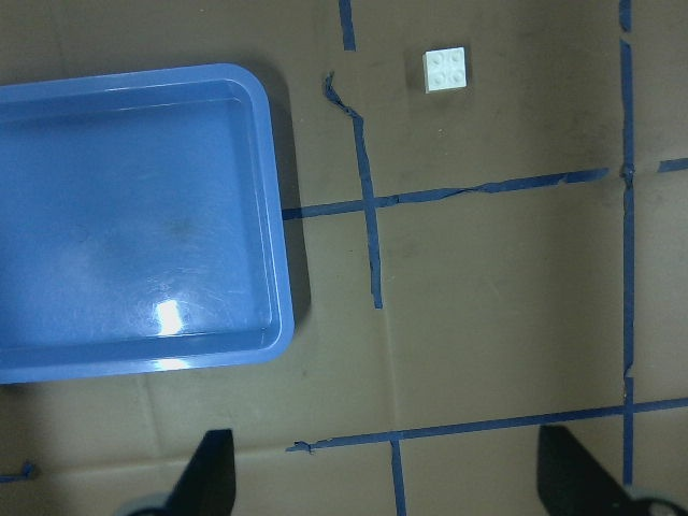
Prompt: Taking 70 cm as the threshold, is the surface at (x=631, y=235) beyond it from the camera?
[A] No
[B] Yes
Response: [A] No

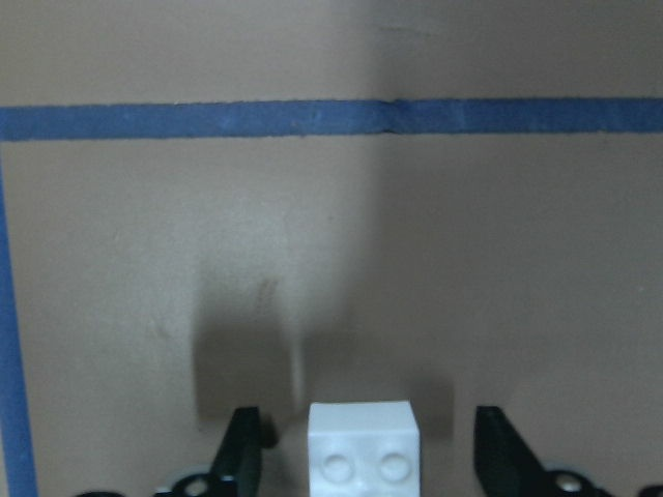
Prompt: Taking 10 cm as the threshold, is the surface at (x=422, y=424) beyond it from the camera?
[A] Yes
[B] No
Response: [A] Yes

